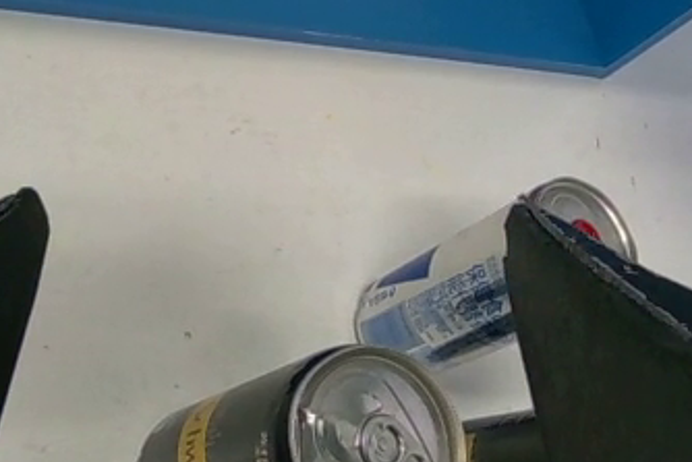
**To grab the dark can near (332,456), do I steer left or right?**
right

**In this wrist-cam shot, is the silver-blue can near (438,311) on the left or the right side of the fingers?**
right

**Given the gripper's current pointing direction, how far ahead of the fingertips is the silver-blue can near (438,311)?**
0.080 m

